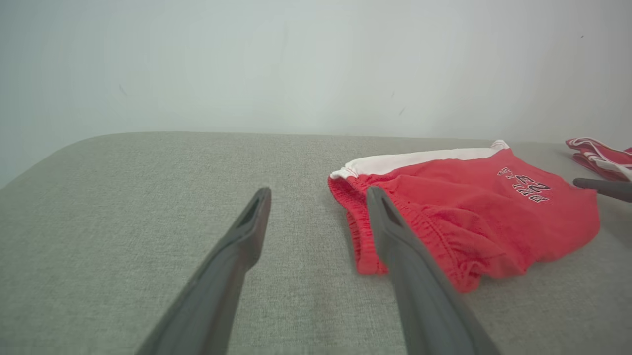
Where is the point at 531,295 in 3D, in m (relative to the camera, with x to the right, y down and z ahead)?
(0.175, 0.089, 0.184)

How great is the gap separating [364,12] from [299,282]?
48.9 centimetres

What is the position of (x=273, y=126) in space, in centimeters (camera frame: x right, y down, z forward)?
(-9.5, -13.8, 54.8)

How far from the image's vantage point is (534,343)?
0.16 meters

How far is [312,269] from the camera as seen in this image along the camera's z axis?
18.9 cm

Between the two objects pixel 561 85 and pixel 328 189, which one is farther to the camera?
pixel 561 85

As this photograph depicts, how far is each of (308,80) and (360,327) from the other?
0.47 metres

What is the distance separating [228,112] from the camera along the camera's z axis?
1.697ft

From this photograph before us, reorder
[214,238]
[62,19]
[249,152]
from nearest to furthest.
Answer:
[214,238], [249,152], [62,19]

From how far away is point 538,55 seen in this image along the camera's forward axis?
20.12 inches

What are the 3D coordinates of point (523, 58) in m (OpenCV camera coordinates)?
(0.469, -0.291, 0.512)

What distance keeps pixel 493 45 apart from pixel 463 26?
8.9cm

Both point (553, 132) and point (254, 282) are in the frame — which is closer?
point (254, 282)

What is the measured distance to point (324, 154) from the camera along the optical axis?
0.33 metres

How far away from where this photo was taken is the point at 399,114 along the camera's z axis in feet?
1.84

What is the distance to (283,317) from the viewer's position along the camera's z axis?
161mm

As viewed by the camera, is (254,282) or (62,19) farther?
(62,19)

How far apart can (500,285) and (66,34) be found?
73.9 cm

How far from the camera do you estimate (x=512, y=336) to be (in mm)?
162

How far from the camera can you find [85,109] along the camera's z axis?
48.1cm

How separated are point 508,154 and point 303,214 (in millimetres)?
325

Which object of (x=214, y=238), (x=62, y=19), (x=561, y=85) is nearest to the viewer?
(x=214, y=238)

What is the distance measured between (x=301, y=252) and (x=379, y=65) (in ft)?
1.49
